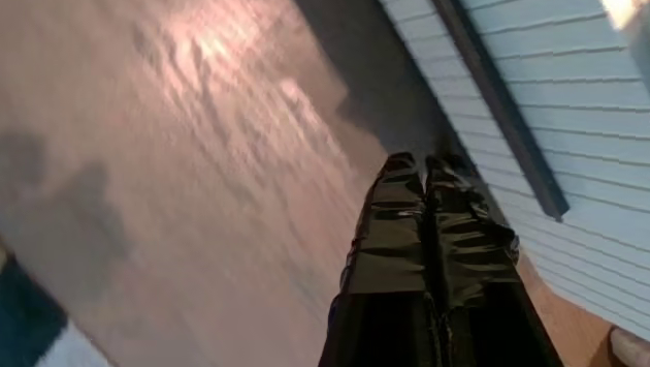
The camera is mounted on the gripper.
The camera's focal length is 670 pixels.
Depth estimate for the handle seen at <458, 30>, please. Round it. Answer in a sentence.
=> The range from the camera to the handle seen at <458, 30> is 0.51 m.
Please report the distance between the lens and the surface at <636, 72>. Round it. Answer in a sentence.
=> Seen from the camera, the surface at <636, 72> lies at a depth of 0.37 m.
Please tell me the depth of the surface at <179, 123> as seen from the camera. Round it. Answer in a sentence.
=> The distance between the lens and the surface at <179, 123> is 0.73 m.
how far away is the surface at <490, 109> from the camera in this shot
Round it. Answer in a sentence.
=> The distance between the lens and the surface at <490, 109> is 0.53 m.
If you measured straight from the handle seen at <458, 30> to the surface at <400, 57> with a ruler, what would you get? Round it. Reply in plain English.
=> Straight-line distance, the handle seen at <458, 30> to the surface at <400, 57>: 0.27 m.
what's the real distance the surface at <636, 72> to the surface at <490, 109>
Round it. Answer in a sentence.
=> The distance separating the surface at <636, 72> and the surface at <490, 109> is roughly 0.16 m.
Okay, the surface at <127, 131> versus the surface at <648, 31>: which one's closer to the camera? Answer in a sentence.
=> Comparing the surface at <127, 131> with the surface at <648, 31>, the nearer to the camera is the surface at <648, 31>.
